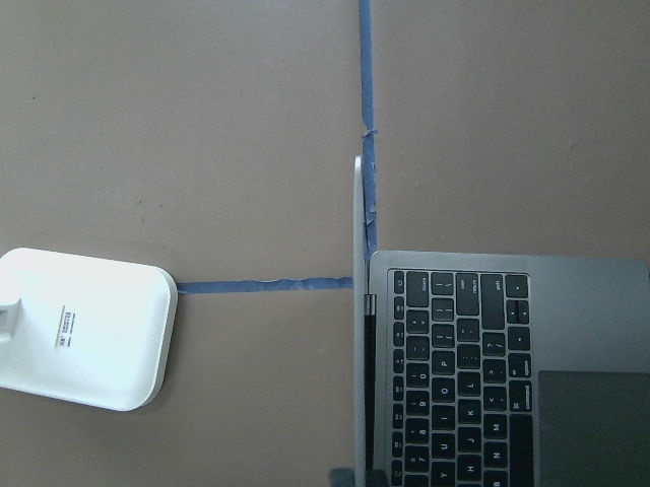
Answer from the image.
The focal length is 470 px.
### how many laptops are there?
There is one laptop.

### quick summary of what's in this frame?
An open laptop seen from above on a brown surface marked with blue tape, with a flat white rounded object on the left.

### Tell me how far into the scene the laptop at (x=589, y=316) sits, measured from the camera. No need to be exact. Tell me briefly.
35 cm or so.

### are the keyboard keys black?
Yes, they're black.

